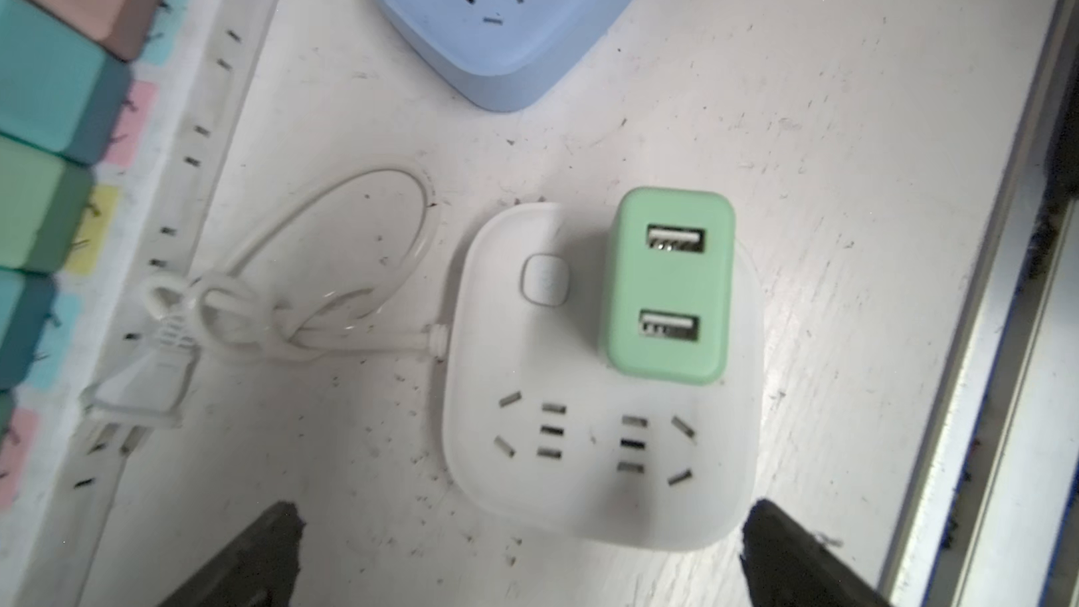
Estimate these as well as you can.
Query: Quick check: is the green plug narrow enough for fingers that open to 0.5 in?
Result: No
Query: Given the green plug, is the white square socket block seen at (602,500) down or up from it in the picture?
Result: down
